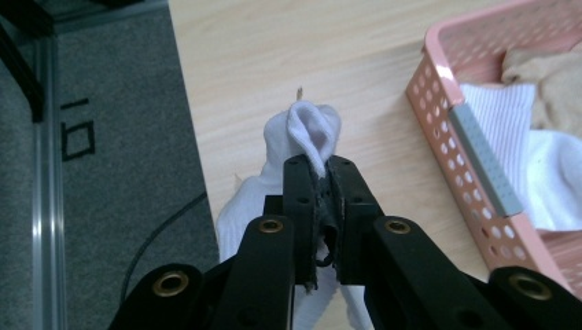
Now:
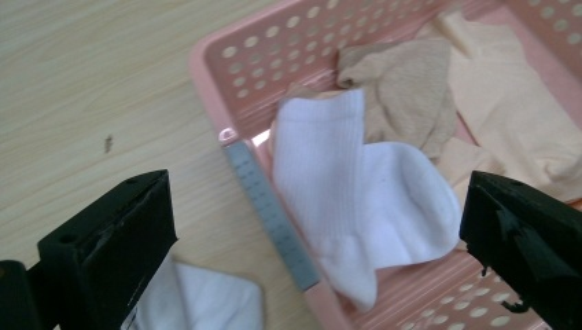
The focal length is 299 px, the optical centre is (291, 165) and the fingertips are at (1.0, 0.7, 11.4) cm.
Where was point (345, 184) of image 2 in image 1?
[510, 157]
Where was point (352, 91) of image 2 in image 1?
[523, 85]
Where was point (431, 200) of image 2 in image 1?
out of view
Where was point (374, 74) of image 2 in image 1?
[539, 75]
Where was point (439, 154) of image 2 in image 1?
out of view
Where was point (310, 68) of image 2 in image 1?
[477, 61]
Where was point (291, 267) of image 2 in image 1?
[502, 197]
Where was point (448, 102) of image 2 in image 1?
out of view
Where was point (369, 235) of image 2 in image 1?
[529, 200]
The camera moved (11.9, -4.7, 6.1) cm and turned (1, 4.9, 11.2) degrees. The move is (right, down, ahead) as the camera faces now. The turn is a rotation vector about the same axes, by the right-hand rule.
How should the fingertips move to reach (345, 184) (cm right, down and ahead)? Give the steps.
Match in image 1: (510, 157)
Lens distortion: small
Corrected for the turn = (510, 157) rotated by (-1, -4.9, -11.2) degrees = (468, 125)
Shift in x = 468 - 345 = 123 px
Pixels from centre = 468 - 291 = 177 px
Depth = (focal length · move right - pixels from centre · move ahead) / shift = (299 · 11.9 - 177 · 6.1) / 123 = (3558.1 - 1079.7) / 123 = 2478.4 / 123 = 20.1 cm
Right of the camera = (x - centre x) · depth / focal length = (345 - 291) · 20.1 / 299 = 3.6 cm
Down from the camera = (y - centre y) · depth / focal length = (184 - 165) · 20.1 / 299 = 1.3 cm
Offset = (right, down, depth) - fingertips = (3.6, 1.3, 20.1) - (1.0, 0.7, 11.4) = (2.6, 0.6, 8.7) cm
Would closing now pinch that exact spot? no
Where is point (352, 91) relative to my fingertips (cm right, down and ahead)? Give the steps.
Match in image 1: (523, 85)
Lens distortion: small
Corrected for the turn = (523, 85) rotated by (-1, -4.9, -11.2) degrees = (466, 57)
Shift in x = 466 - 352 = 114 px
Pixels from centre = 466 - 291 = 175 px
Depth = (focal length · move right - pixels from centre · move ahead) / shift = (299 · 11.9 - 175 · 6.1) / 114 = (3558.1 - 1067.5) / 114 = 2490.6 / 114 = 21.8 cm
Right of the camera = (x - centre x) · depth / focal length = (352 - 291) · 21.8 / 299 = 4.4 cm
Down from the camera = (y - centre y) · depth / focal length = (91 - 165) · 21.8 / 299 = -5.4 cm
Offset = (right, down, depth) - fingertips = (4.4, -5.4, 21.8) - (1.0, 0.7, 11.4) = (3.4, -6.1, 10.4) cm
Would closing now pinch that exact spot? no
